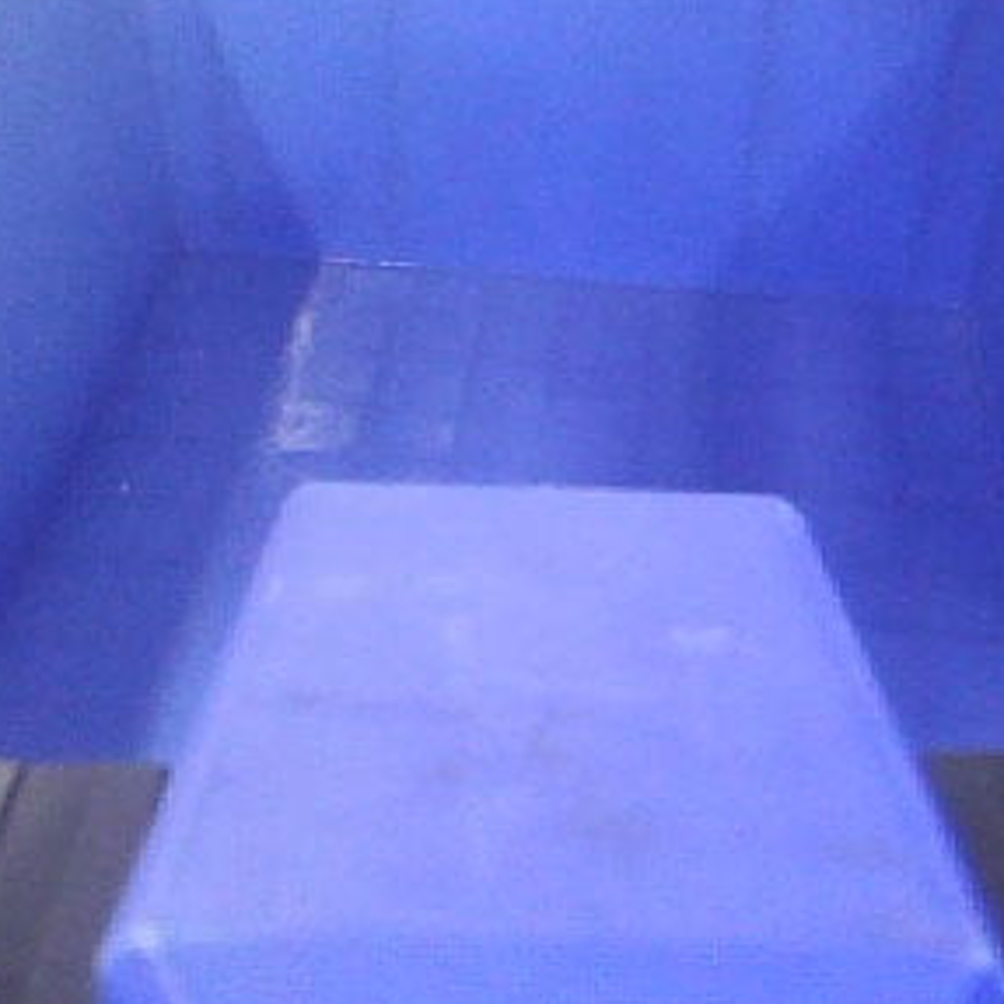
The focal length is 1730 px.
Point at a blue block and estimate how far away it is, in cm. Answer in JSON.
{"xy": [550, 960], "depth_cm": 7.2}
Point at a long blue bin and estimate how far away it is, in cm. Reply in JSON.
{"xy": [285, 155], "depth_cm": 66.3}
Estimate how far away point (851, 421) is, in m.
0.613
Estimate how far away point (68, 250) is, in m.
0.566
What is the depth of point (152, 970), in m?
0.071
